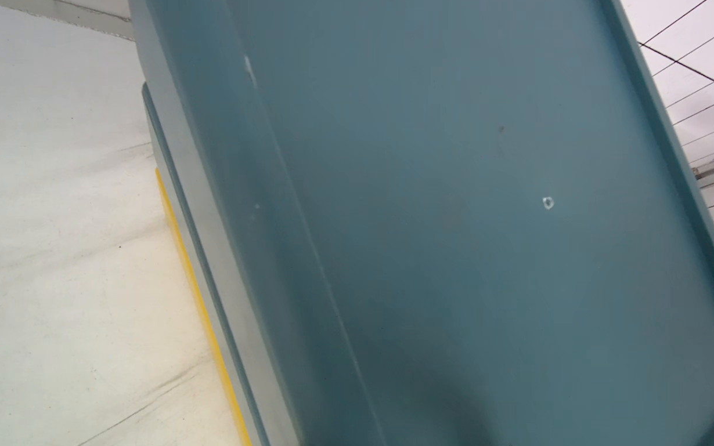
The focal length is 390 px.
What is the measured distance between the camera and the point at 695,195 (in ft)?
0.497

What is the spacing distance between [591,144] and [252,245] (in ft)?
0.408

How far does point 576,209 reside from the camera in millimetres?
125

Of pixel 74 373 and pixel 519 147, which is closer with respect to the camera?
pixel 519 147

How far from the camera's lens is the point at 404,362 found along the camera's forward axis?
85 millimetres

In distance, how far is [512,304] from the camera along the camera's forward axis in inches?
4.08

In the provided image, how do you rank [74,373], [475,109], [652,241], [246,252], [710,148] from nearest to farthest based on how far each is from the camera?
1. [246,252]
2. [475,109]
3. [652,241]
4. [74,373]
5. [710,148]

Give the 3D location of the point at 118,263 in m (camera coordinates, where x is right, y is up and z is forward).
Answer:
(-0.154, -0.026, 0.264)

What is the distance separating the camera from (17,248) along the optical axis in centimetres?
24.7

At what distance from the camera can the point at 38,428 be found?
0.226m

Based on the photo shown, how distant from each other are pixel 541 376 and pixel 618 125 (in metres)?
0.102

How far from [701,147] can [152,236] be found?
0.718m

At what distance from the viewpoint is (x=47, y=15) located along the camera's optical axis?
0.295m

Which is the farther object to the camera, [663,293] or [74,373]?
[74,373]

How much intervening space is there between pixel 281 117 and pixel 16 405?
0.249 metres

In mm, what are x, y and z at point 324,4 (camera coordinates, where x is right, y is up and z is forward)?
(-8, 52, 104)

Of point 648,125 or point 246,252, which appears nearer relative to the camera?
point 246,252

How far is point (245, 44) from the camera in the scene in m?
0.092

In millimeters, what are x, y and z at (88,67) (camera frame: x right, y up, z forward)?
(-185, 100, 292)

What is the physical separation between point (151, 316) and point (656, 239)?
0.919 ft

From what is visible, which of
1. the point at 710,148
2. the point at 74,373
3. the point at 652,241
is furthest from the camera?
the point at 710,148

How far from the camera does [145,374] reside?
252 mm

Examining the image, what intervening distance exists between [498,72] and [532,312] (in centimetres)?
7.2
